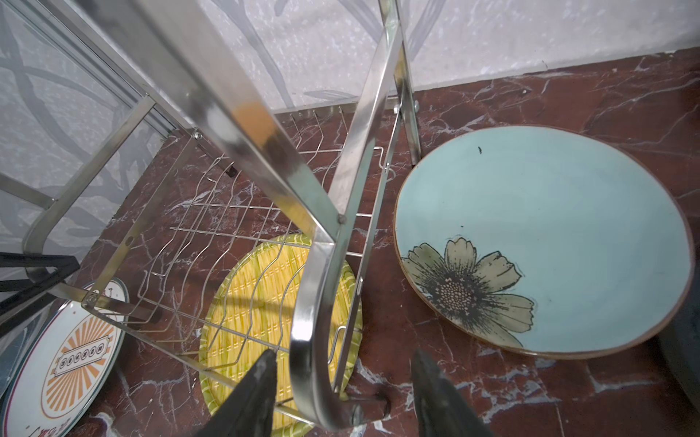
The estimated depth of point 498,326 from the camera is 7.1 inches.
The estimated depth of point 278,397 from the camera is 8.5 inches.
The estimated depth of point 431,421 from the camera is 2.9 inches.
The estimated depth of point 62,260 from the camera is 9.5 inches.
The estimated depth of point 61,204 from the camera is 9.6 inches.
The estimated depth of point 146,195 from the camera is 19.8 inches.
The depth of point 226,263 is 13.1 inches.
Going straight from point 226,263 to point 278,397 covers 7.0 inches.
